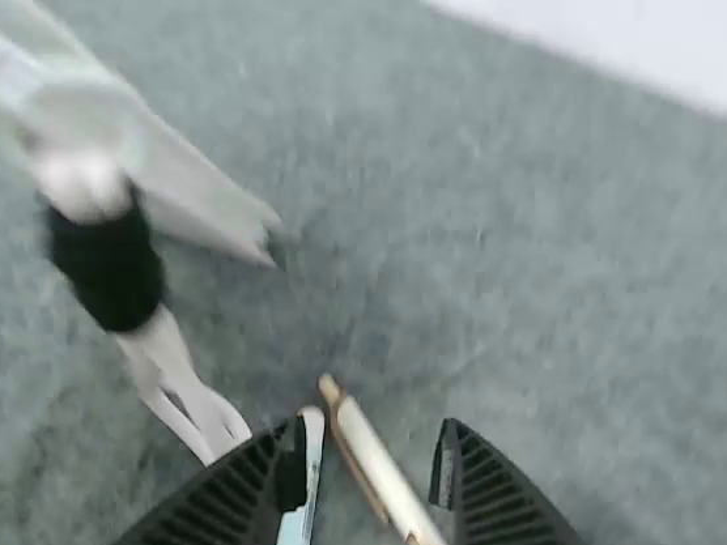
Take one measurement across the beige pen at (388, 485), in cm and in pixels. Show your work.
Actual span ≈ 1.6 cm
Edge pixels: (368, 499), (404, 475)
Apparent span = √((404 − 368)² + (499 − 475)²) = 43 px
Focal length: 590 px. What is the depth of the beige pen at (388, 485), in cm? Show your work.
Distance from the camera = focal length × actual span ÷ apparent span = 590 × 1.6 ÷ 43 = 22.0 cm
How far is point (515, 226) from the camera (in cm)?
31.2
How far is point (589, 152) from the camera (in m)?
0.351
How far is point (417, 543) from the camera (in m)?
0.204
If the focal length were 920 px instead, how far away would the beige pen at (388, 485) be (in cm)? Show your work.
Distance from the camera = focal length × actual span ÷ apparent span = 920 × 1.6 ÷ 43 = 34.2 cm
